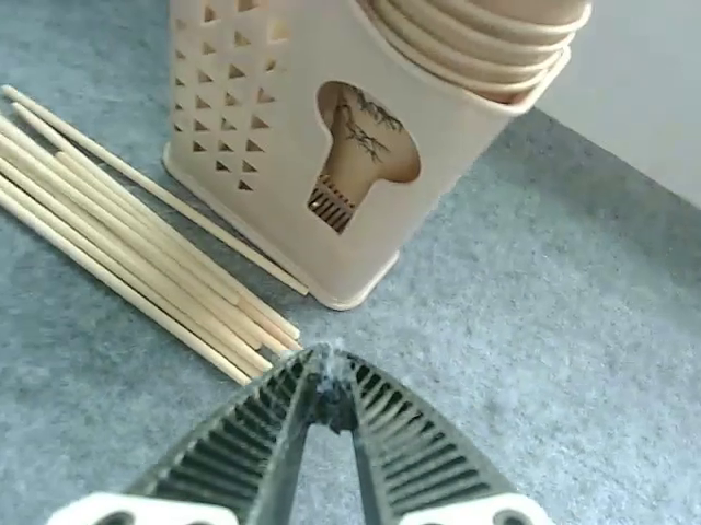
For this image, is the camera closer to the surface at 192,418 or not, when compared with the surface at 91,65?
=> Yes.
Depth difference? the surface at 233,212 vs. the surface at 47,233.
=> 42 millimeters.
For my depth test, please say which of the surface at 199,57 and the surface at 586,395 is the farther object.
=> The surface at 586,395.
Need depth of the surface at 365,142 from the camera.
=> 192 millimeters.
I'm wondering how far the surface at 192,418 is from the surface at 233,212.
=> 112 millimeters.
